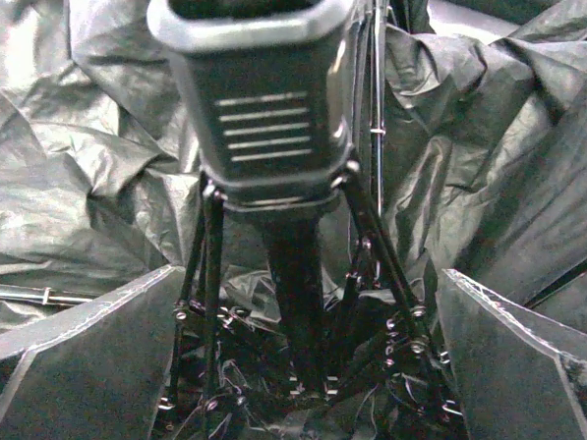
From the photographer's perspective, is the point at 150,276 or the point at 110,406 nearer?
the point at 110,406

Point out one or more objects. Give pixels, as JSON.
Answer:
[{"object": "hinged ribs", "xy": [205, 253]}]

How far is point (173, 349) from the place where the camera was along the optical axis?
14.5 cm

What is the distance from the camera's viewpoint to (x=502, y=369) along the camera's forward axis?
9.0cm

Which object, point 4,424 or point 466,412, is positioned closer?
point 4,424

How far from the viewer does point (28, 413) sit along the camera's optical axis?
2.95 inches

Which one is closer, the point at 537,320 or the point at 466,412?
the point at 537,320

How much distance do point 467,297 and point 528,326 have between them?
0.027 meters

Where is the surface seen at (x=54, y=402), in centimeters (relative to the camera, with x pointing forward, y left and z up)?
(8.2, 4.5, -3.4)

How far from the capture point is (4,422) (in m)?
0.070

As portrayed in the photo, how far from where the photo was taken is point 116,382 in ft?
0.343

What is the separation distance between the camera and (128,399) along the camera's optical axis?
11.0 centimetres

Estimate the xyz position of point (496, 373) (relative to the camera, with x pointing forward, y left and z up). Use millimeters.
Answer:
(94, -47, -36)

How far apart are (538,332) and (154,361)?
0.102m

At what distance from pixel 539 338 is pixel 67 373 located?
0.306ft

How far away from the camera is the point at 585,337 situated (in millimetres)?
82

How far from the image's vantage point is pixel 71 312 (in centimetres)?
10.3
